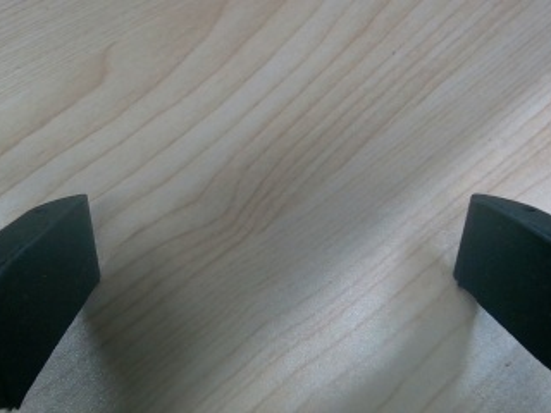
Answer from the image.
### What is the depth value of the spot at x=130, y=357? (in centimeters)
11.2 cm

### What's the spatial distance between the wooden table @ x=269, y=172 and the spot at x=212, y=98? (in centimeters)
4.2 cm

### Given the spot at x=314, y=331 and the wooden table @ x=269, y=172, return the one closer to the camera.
The spot at x=314, y=331

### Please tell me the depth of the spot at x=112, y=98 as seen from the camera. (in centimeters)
15.0 cm

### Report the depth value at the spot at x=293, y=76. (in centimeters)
16.3 cm

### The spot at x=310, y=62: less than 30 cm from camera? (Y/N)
Y

